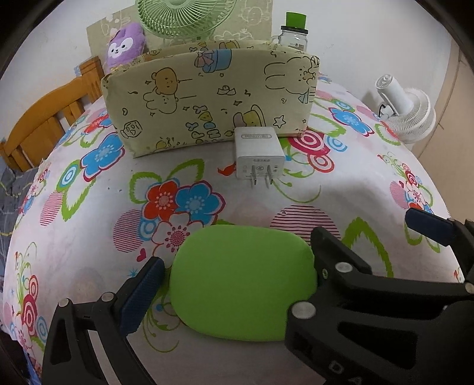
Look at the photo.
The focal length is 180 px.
viewer distance to the cream cartoon-print fabric box (cm) = 13
the white plug charger span across (cm) = 4
camera proximity the flowered tablecloth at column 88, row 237 vs the lime green rounded case = lime green rounded case
